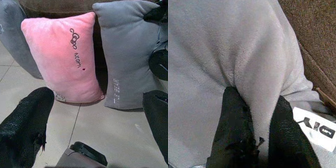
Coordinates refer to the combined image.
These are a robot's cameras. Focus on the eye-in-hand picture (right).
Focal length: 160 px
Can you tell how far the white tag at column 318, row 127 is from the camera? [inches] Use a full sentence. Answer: The camera sees the white tag at column 318, row 127 at a depth of 4.3 in.
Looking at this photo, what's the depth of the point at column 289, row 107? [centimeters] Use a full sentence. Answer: The point at column 289, row 107 has a depth from the camera of 6.8 cm.
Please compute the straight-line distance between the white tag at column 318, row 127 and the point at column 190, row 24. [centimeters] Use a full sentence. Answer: As the crow flies, the white tag at column 318, row 127 to the point at column 190, row 24 is 10.0 cm.
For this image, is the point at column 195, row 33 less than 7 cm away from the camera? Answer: no
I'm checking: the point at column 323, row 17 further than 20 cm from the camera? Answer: no
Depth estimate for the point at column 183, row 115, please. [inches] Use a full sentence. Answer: The range from the camera to the point at column 183, row 115 is 4.1 in.
